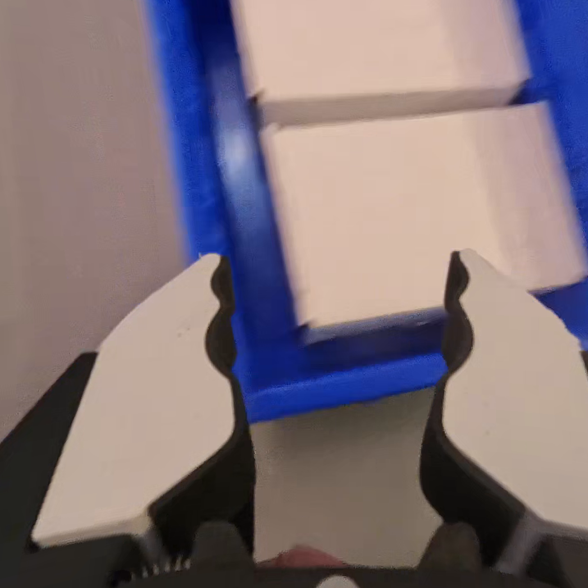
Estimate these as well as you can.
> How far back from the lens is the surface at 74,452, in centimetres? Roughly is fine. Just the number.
7
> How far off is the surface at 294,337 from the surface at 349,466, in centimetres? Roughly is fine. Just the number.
8
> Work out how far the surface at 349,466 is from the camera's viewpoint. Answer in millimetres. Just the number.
262
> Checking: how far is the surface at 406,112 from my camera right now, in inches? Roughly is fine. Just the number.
10
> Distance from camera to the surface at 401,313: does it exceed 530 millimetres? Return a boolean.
False
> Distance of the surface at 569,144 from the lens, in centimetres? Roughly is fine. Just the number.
23
